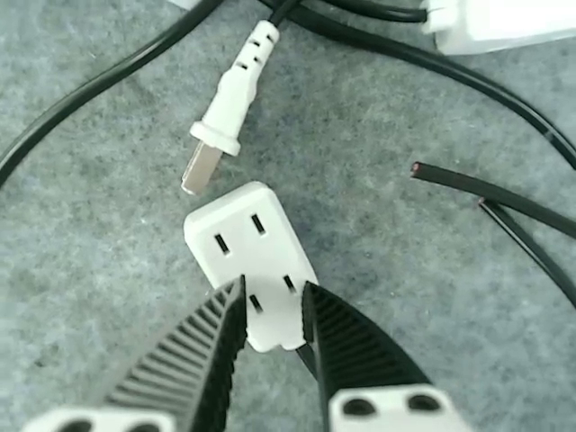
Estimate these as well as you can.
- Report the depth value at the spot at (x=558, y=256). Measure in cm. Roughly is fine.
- I'd estimate 13 cm.
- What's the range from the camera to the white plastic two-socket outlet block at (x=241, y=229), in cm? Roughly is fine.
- 11 cm, roughly.
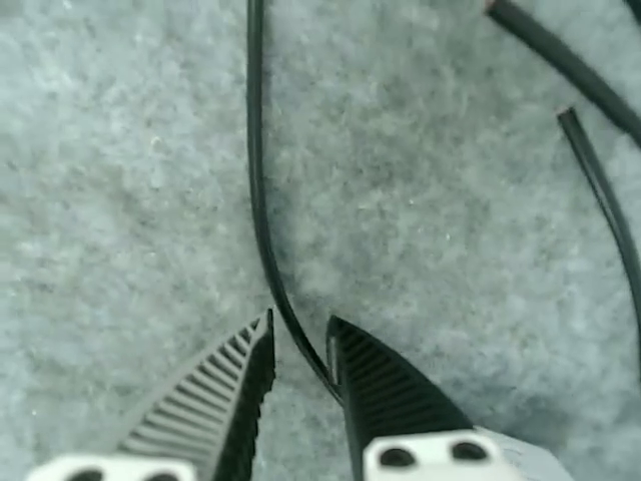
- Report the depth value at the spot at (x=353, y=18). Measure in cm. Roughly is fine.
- I'd estimate 9 cm.
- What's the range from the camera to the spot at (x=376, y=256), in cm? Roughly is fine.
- 11 cm, roughly.
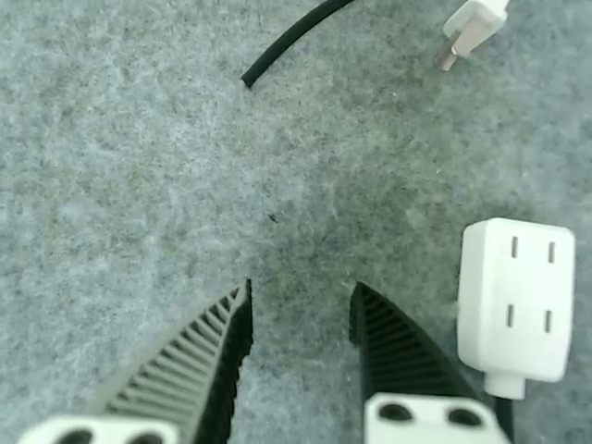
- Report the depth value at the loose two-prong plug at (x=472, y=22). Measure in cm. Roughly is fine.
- I'd estimate 13 cm.
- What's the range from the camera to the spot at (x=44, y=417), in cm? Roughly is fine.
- 13 cm, roughly.
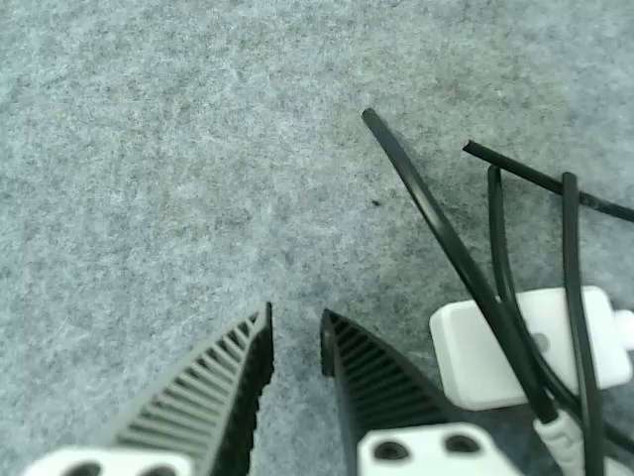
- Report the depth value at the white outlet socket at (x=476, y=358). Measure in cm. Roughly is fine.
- I'd estimate 11 cm.
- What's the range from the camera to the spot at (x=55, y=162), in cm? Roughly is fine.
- 15 cm, roughly.
